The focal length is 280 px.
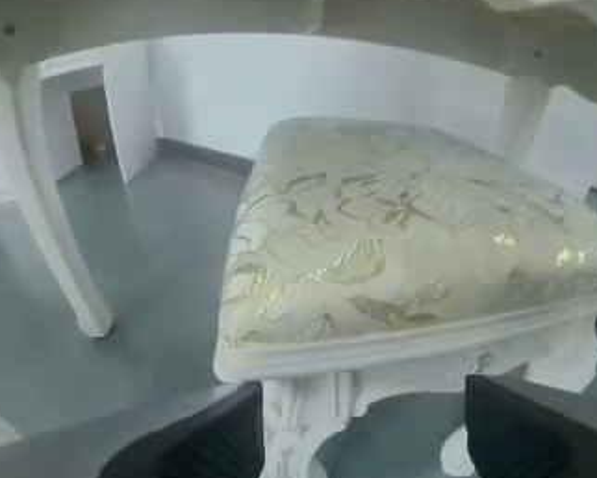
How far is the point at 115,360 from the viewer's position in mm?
556

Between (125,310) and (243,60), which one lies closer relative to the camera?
(125,310)

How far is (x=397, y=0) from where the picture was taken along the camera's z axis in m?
0.32

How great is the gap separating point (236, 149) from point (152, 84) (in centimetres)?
82.2

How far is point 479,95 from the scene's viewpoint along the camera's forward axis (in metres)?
0.62

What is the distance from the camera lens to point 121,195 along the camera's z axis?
1.30 metres

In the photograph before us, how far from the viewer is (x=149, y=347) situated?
0.58 m

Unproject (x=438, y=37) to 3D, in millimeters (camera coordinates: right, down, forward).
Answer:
(211, -334, 363)

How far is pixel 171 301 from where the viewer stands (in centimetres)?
70.3

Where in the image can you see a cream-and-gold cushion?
[403,241]

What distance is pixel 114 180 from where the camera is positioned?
1486mm

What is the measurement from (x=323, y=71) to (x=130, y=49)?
1237mm

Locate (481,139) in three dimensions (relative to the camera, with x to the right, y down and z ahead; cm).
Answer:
(50.4, -29.1, 66.2)

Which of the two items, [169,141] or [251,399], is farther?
[169,141]

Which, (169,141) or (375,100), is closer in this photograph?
(375,100)

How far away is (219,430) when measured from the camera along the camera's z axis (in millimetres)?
64

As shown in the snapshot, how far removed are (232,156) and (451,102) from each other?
40.67 inches

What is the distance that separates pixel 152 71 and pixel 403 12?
5.569 feet
